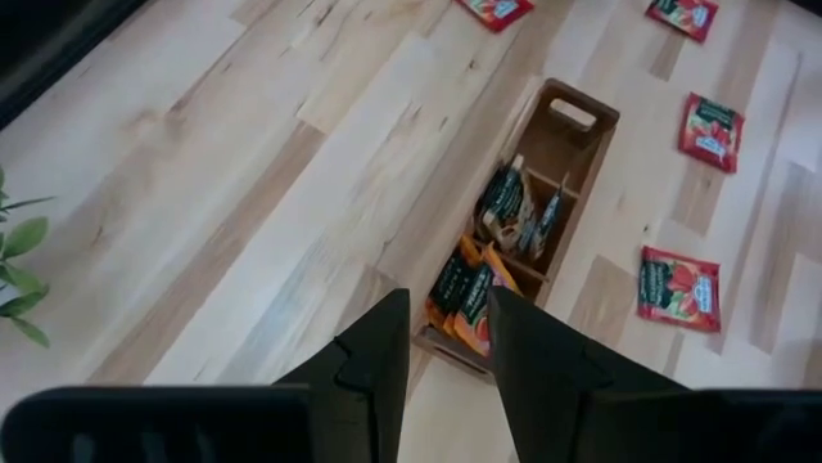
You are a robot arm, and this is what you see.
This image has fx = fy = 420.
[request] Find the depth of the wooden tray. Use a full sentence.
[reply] From where the picture was taken, the wooden tray is about 384 mm away.
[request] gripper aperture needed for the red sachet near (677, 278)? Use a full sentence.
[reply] In reality, the red sachet near (677, 278) is 74 mm wide.
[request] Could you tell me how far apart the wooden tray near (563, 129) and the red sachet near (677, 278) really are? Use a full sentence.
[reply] The wooden tray near (563, 129) and the red sachet near (677, 278) sit about 169 mm from each other.
